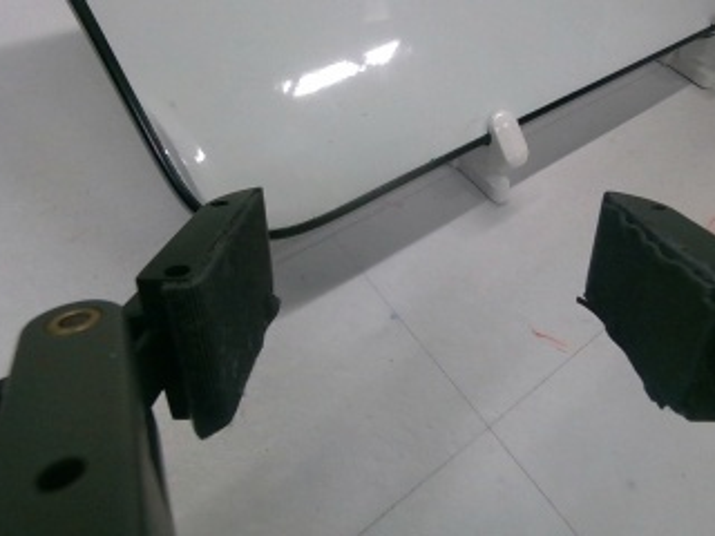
<question>Of the spot at pixel (128, 186) and the spot at pixel (50, 286), which has the smaller depth? Answer in JSON.</question>
<answer>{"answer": "spot at pixel (50, 286)"}</answer>
<question>Tell me how far into the scene the spot at pixel (7, 356) sits, measured from the camera. Measure in inches. Answer in JSON.</question>
<answer>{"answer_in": 6.4}</answer>
<question>What's the depth of the spot at pixel (436, 45) in this frame? Measure in inches. Answer in JSON.</question>
<answer>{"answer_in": 6.9}</answer>
<question>Let me check the distance from the spot at pixel (450, 94) to the spot at pixel (7, 356). Measure in inches. Answer in JSON.</question>
<answer>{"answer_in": 6.7}</answer>
